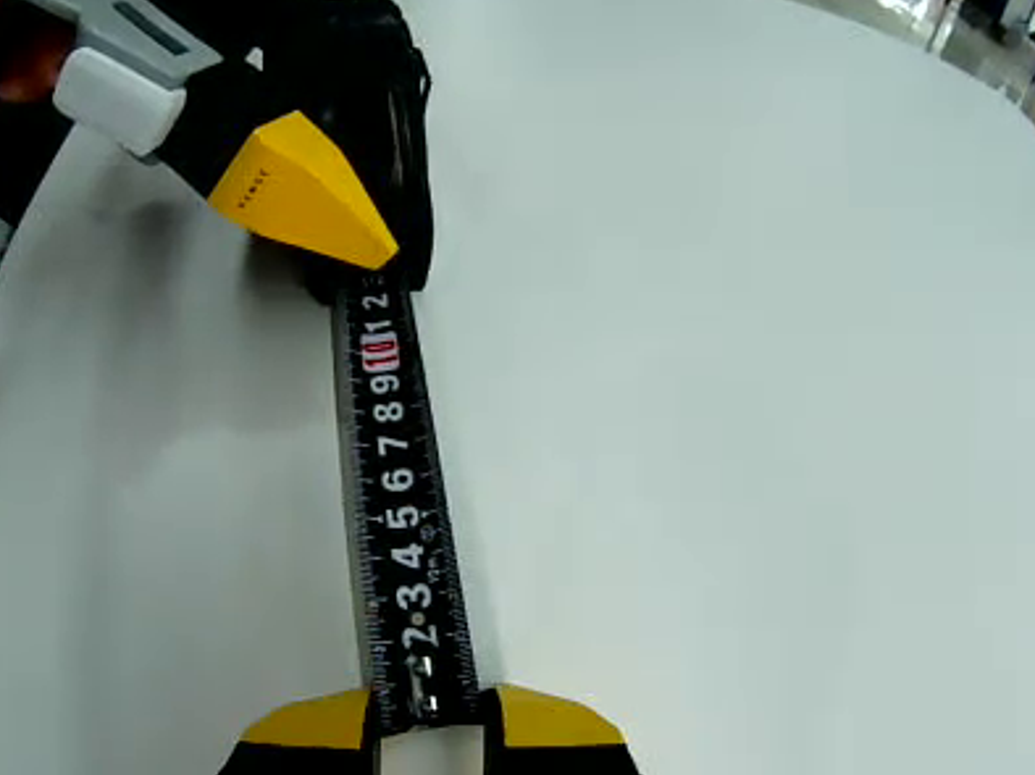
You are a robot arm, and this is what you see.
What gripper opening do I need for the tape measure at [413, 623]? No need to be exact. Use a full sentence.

The span of the tape measure at [413, 623] from edge to edge is 2 cm.

